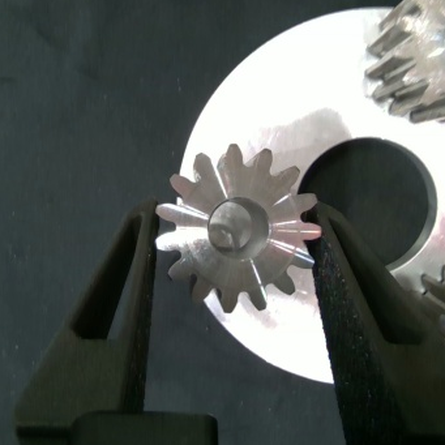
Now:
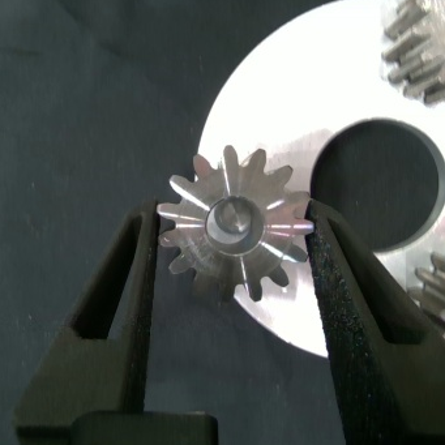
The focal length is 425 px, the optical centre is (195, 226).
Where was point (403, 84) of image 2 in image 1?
[389, 102]
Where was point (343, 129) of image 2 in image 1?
[329, 149]
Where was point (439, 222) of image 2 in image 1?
[429, 242]
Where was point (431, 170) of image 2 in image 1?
[420, 189]
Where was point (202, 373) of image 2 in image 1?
[193, 398]
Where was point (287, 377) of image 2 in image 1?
[279, 400]
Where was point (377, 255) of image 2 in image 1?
hidden
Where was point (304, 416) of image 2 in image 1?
[297, 438]
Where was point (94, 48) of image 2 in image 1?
[70, 73]
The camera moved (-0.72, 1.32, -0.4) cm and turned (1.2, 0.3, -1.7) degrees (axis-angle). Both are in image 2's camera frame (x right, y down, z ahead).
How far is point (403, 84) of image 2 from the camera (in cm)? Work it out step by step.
In image 1: (389, 102)
Lens distortion: small
With the camera's turn undone = (389, 102) rotated by (-1.2, -0.3, 1.7) degrees = (389, 118)
Shift in y = 118 − 84 = 34 px
Pixels from centre = 118 − 226 = -108 px
Depth = (focal length × move down − pixels from centre × move ahead) / shift = (425 × 1.32 − (-108) × (-0.4)) / 34 = (561 − 43.2) / 34 = 517.8 / 34 = 15.2 cm
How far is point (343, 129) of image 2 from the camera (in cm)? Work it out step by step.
In image 1: (329, 149)
Lens distortion: small
With the camera's turn undone = (329, 149) rotated by (-1.2, -0.3, 1.7) degrees = (328, 162)
Shift in y = 162 − 129 = 33 px
Pixels from centre = 162 − 226 = -64 px
Depth = (focal length × move down − pixels from centre × move ahead) / shift = (425 × 1.32 − (-64) × (-0.4)) / 33 = (561 − 25.6) / 33 = 535.4 / 33 = 16.2 cm
